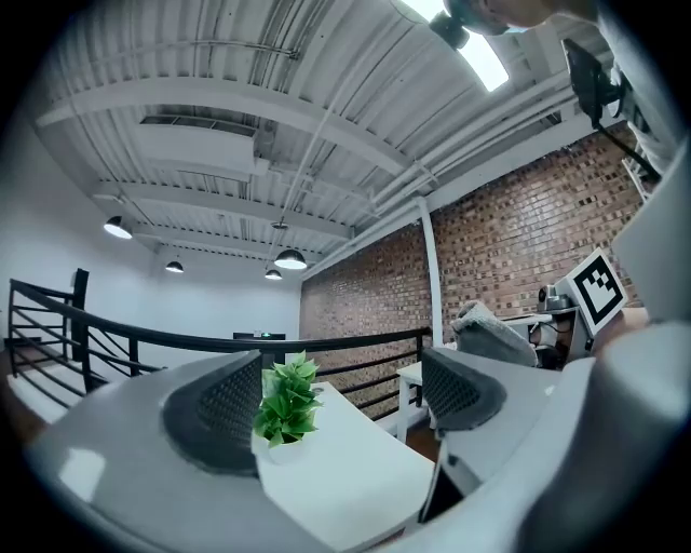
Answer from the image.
Q1. Give the depth of the spot at column 287, row 245 relative to the camera. (in m)
A1. 4.70 m

Q2. Work out how far the spot at column 418, row 360 is from the spot at column 287, row 245. (in m)
A2. 4.38 m

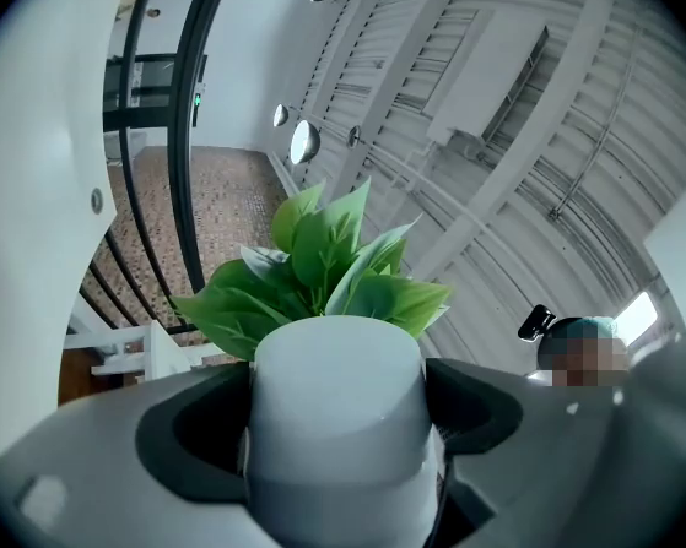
Q3. Give the depth of the spot at column 215, row 221 relative to the camera. (in m)
A3. 2.31 m

Q4. Work out how far the spot at column 491, row 287 is from the spot at column 329, row 151. (in m)
A4. 3.62 m

